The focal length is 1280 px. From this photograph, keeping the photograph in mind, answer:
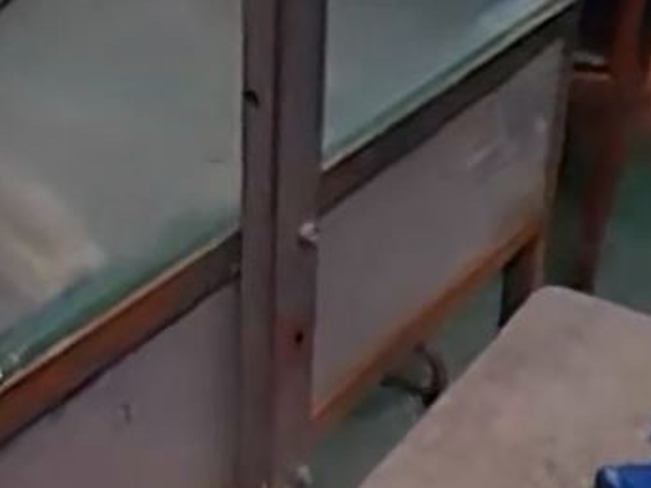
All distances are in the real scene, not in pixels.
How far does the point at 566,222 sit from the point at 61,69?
123.4 cm

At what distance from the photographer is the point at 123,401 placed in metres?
0.58

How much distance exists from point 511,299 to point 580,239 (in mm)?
1023

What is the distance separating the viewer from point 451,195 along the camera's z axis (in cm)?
80.2

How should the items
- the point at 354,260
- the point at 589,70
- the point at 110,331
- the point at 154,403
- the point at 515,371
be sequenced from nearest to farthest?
1. the point at 110,331
2. the point at 154,403
3. the point at 354,260
4. the point at 515,371
5. the point at 589,70

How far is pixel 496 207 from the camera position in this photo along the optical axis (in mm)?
860

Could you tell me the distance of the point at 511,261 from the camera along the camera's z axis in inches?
35.57

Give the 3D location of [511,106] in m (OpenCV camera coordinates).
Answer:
(0.118, -0.087, 0.821)

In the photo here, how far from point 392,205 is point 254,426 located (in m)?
0.16

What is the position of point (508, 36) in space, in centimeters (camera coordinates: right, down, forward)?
(11.3, -12.8, 80.3)

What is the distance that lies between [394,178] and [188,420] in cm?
19.7

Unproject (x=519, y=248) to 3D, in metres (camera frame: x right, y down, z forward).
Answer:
(0.135, 0.003, 0.904)

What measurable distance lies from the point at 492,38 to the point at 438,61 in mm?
50

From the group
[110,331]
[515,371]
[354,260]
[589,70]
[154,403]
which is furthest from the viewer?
[589,70]

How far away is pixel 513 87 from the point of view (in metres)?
0.82

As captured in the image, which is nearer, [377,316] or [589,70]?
[377,316]

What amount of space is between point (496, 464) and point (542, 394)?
7.8 cm

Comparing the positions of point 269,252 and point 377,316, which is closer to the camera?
point 269,252

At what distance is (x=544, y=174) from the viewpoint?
89.0 centimetres

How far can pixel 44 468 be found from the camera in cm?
55.0

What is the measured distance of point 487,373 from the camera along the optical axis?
2.877ft

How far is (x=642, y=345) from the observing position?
90.9 centimetres
